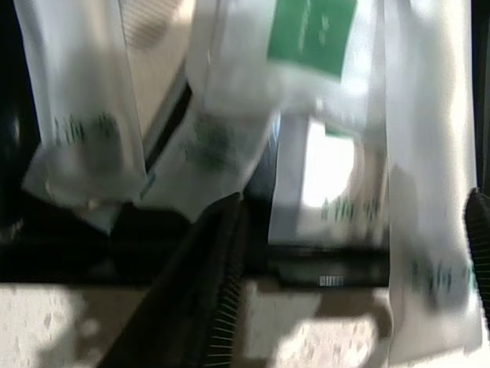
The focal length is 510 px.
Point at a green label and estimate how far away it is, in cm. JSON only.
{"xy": [316, 7], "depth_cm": 16.9}
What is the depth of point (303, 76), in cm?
17.6
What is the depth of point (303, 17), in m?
0.169
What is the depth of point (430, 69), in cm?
17.6
